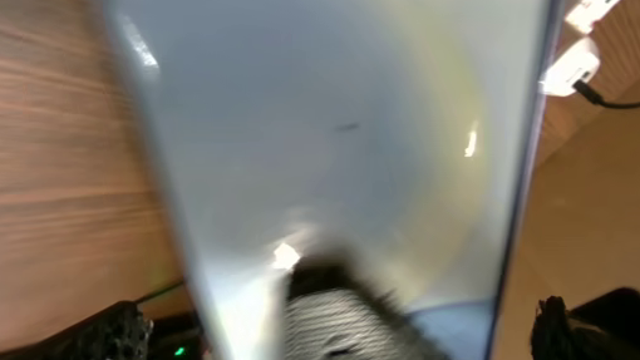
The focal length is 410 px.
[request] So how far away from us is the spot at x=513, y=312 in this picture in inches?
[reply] 27.7 inches
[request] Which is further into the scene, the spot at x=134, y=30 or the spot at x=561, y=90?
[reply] the spot at x=561, y=90
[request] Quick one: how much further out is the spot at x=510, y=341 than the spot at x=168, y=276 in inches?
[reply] 13.5 inches
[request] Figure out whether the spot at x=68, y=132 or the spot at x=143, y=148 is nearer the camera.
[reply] the spot at x=68, y=132
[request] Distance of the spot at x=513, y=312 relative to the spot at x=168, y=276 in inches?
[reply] 23.8 inches
